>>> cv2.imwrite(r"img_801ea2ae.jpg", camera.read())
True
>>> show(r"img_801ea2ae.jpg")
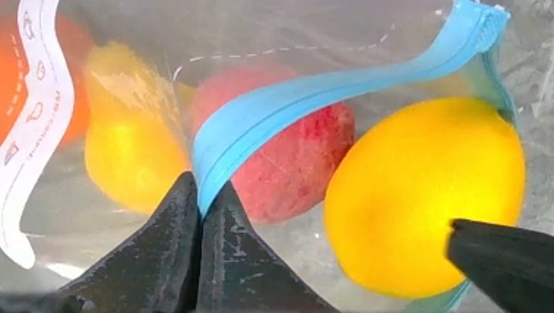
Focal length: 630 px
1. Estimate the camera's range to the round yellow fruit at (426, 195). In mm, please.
219 mm
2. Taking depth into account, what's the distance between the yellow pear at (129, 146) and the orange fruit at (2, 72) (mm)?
68 mm
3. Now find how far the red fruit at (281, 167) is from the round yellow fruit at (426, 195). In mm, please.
63 mm
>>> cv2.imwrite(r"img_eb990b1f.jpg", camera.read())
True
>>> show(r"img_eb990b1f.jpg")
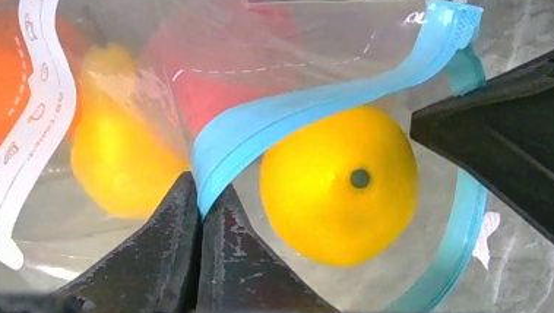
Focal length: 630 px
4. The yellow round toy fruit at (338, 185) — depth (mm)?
226 mm
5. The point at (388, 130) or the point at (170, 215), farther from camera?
The point at (388, 130)
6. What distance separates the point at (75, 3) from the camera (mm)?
337 mm
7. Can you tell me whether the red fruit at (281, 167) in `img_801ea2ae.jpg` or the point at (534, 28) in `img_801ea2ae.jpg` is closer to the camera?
The red fruit at (281, 167) in `img_801ea2ae.jpg`
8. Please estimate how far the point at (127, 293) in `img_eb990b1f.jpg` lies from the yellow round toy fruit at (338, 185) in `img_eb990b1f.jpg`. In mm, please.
151 mm
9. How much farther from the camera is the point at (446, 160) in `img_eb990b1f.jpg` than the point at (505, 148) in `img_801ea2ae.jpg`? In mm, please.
50 mm
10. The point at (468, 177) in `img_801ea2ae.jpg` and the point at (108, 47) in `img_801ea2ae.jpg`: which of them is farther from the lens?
The point at (108, 47) in `img_801ea2ae.jpg`
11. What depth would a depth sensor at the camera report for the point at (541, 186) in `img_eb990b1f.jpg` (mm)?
231 mm
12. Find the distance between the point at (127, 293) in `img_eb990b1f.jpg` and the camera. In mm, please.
80 mm
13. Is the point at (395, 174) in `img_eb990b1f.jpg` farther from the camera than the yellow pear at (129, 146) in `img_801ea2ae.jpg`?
No
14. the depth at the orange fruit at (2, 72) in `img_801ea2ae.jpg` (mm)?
283 mm
